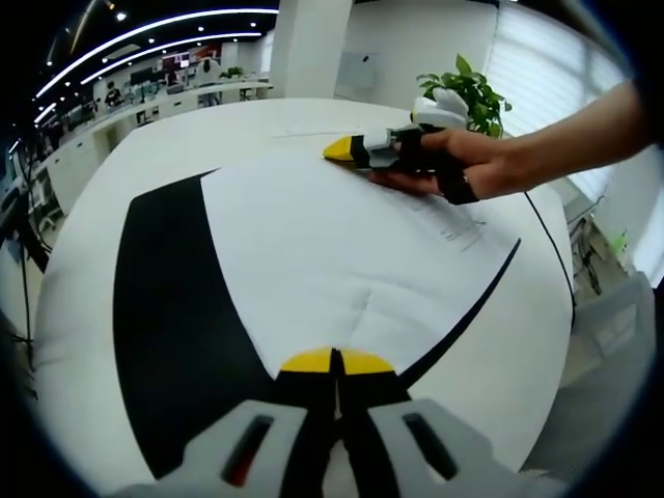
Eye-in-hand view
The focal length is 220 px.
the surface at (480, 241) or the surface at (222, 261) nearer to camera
The surface at (222, 261)
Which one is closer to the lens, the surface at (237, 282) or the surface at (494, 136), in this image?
The surface at (237, 282)
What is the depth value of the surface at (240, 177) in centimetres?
24.6 cm
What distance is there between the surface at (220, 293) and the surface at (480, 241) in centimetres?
26.7 cm
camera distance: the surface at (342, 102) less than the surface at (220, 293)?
No
